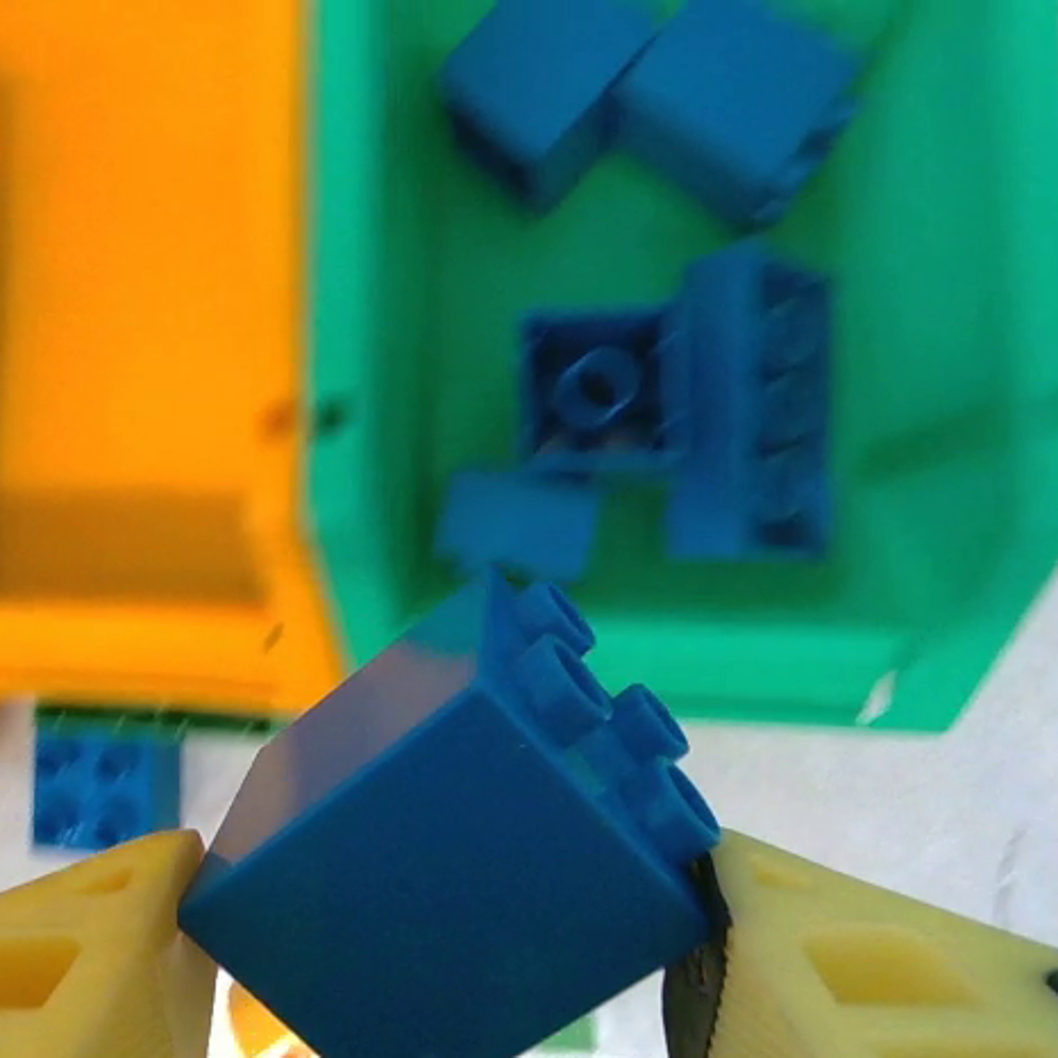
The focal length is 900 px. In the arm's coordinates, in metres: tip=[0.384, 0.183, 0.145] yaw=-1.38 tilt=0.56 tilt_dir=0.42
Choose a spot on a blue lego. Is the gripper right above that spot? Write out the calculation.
Blue lego: pixel (457, 875)
Spot straight below the gripper: (437, 884)
Offset right in the image: about 0.004 m
Offset up in the image: about 0.005 m
Image right, in the arm's axes = (cos(yaw), sin(yaw)) = (cos(-1.38), sin(-1.38)) = (0.190, -0.982)
Image up, in the arm's axes = (-sin(yaw), cos(yaw)) = (0.982, 0.190)
Move = offset right * image right + offset up * image up = 0.004 * (0.190, -0.982) + 0.005 * (0.982, 0.190) = (0.006, -0.003) m
Goal = tip + move = (0.384, 0.183) + (0.006, -0.003) = (0.390, 0.180) m
Length of the move = sqrt(0.006^2 + (-0.003)^2) = 0.007 m
Lined up (within 0.02 m)? 0.007 < 0.02, so yes
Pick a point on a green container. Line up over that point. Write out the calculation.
Green container: pixel (389, 341)
Spot straight below the gripper: (437, 884)
Offset right in the image: about -0.016 m
Offset up in the image: about 0.080 m
Image right, in the arm's axes = (cos(yaw), sin(yaw)) = (cos(-1.38), sin(-1.38)) = (0.190, -0.982)
Image up, in the arm's axes = (-sin(yaw), cos(yaw)) = (0.982, 0.190)
Move = offset right * image right + offset up * image up = -0.016 * (0.190, -0.982) + 0.080 * (0.982, 0.190) = (0.076, 0.031) m
Goal = tip + move = (0.384, 0.183) + (0.076, 0.031) = (0.460, 0.214) m
Length of the move = sqrt(0.076^2 + 0.031^2) = 0.082 m
Lined up before moving (within 0.02 m)? 0.082 >= 0.02, so no
